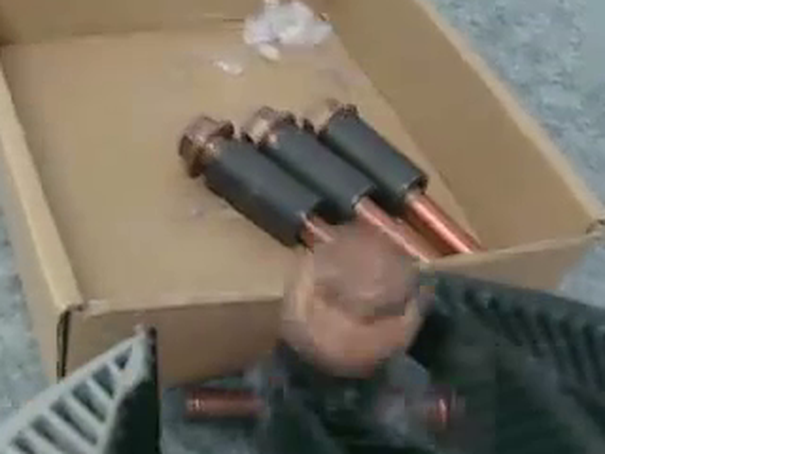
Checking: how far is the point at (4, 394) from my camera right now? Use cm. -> 20.5 centimetres.
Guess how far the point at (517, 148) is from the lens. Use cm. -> 27.9 centimetres.
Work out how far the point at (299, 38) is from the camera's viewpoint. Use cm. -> 33.9 centimetres.
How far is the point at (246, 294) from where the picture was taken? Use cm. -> 20.4 centimetres.
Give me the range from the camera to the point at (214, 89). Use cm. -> 31.2 centimetres.
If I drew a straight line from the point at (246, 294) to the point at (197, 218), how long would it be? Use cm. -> 7.3 centimetres.
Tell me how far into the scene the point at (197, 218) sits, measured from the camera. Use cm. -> 27.2 centimetres.
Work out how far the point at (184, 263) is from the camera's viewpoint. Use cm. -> 25.9 centimetres.
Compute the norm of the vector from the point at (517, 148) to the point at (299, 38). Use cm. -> 10.4 centimetres.
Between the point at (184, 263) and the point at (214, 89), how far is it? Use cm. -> 8.1 centimetres.
